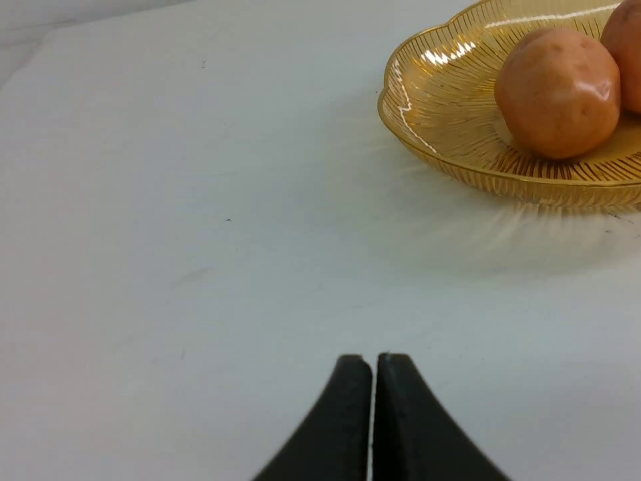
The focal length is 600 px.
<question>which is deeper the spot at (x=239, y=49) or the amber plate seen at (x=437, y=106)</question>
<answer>The spot at (x=239, y=49).</answer>
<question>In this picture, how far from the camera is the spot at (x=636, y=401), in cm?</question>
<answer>Around 23.4 centimetres.</answer>
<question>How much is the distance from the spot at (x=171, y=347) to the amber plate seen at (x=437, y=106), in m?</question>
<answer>Around 0.233 metres.</answer>
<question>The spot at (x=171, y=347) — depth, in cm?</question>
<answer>Around 31.1 centimetres.</answer>
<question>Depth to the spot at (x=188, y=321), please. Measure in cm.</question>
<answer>Around 32.3 centimetres.</answer>
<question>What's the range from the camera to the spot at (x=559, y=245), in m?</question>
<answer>Around 0.306 metres.</answer>
